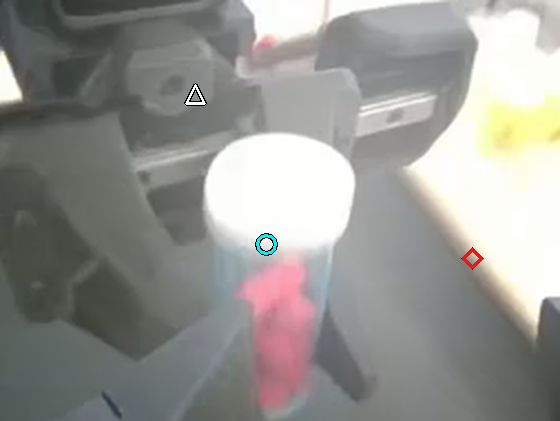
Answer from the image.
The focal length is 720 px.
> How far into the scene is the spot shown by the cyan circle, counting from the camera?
126 mm
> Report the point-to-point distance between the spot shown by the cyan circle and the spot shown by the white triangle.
76 mm
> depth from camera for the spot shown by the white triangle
190 mm
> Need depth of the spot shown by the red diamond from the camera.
557 mm
